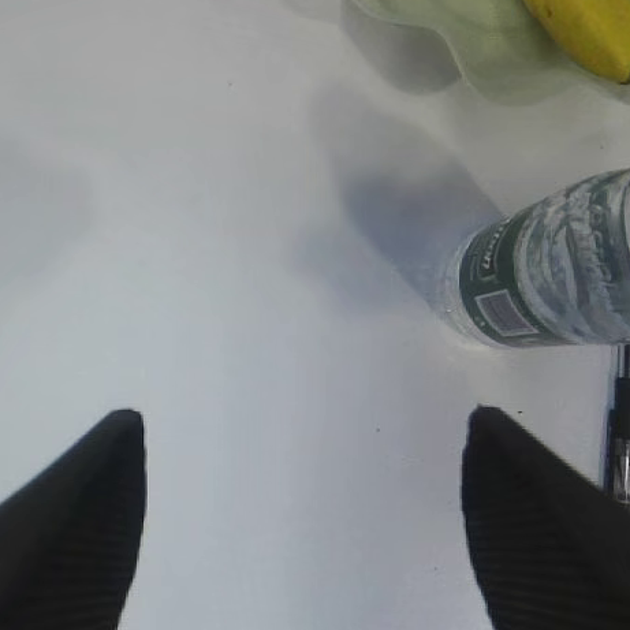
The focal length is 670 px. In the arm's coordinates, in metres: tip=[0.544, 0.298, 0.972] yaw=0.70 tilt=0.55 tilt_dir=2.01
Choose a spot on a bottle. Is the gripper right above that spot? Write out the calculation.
Bottle: pixel (593, 276)
Where the gripper would land: (230, 417)
Offset right in the image ≈ 0.107 m
Offset up in the image ≈ 0.050 m
Image right, in the arm's axes = (cos(yaw), sin(yaw)) = (cos(0.70), sin(0.70)) = (0.765, 0.644)
Image up, in the arm's axes = (-sin(yaw), cos(yaw)) = (-0.644, 0.765)
Move = offset right · image right + offset up · image up = 0.107 · (0.765, 0.644) + 0.050 · (-0.644, 0.765) = (0.050, 0.107) m
Goal = tip + move = (0.544, 0.298) + (0.050, 0.107) = (0.594, 0.405) m
Distance to move = √(0.050² + 0.107²) = 0.118 m
Lined up (within 0.02 m)? 0.118 ≥ 0.02, so no
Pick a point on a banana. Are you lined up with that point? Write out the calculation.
Banana: pixel (586, 21)
Where the gripper would land: (230, 417)
Offset right in the image ≈ 0.154 m
Offset up in the image ≈ 0.181 m
Image right, in the arm's axes = (cos(yaw), sin(yaw)) = (cos(0.70), sin(0.70)) = (0.765, 0.644)
Image up, in the arm's axes = (-sin(yaw), cos(yaw)) = (-0.644, 0.765)
Move = offset right · image right + offset up · image up = 0.154 · (0.765, 0.644) + 0.181 · (-0.644, 0.765) = (0.001, 0.238) m
Goal = tip + move = (0.544, 0.298) + (0.001, 0.238) = (0.545, 0.536) m
Distance to move = √(0.001² + 0.238²) = 0.238 m
Lined up (within 0.02 m)? 0.238 ≥ 0.02, so no
